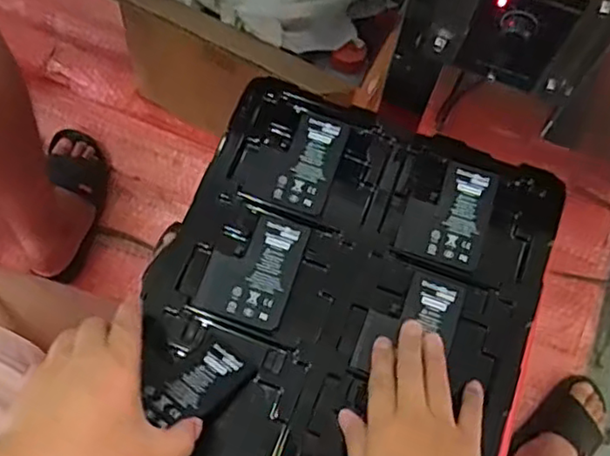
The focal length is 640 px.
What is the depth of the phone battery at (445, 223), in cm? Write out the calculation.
Endpoints: (462, 165), (435, 264)
Physical size ≈ 8.3 cm
Apparent size = √((462 − 435)² + (264 − 165)²) = 103 px
Distance = focal length × physical size / apparent size = 640 × 8.3 / 103 = 51.6 cm
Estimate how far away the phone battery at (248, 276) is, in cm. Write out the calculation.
Endpoints: (271, 216), (235, 320)
Physical size ≈ 8.6 cm
Apparent size = √((271 − 235)² + (320 − 216)²) = 110 px
Distance = focal length × physical size / apparent size = 640 × 8.6 / 110 = 50.0 cm
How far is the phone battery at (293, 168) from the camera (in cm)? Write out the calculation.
Endpoints: (306, 114), (275, 205)
Physical size ≈ 7.9 cm
Apparent size = √((306 − 275)² + (205 − 114)²) = 96 px
Distance = focal length × physical size / apparent size = 640 × 7.9 / 96 = 52.7 cm
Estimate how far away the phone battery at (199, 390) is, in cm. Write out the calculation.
Endpoints: (144, 386), (243, 385)
Physical size ≈ 6.9 cm
Apparent size = √((243 − 144)² + (386 − 385)²) = 99 px
Distance = focal length × physical size / apparent size = 640 × 6.9 / 99 = 44.6 cm
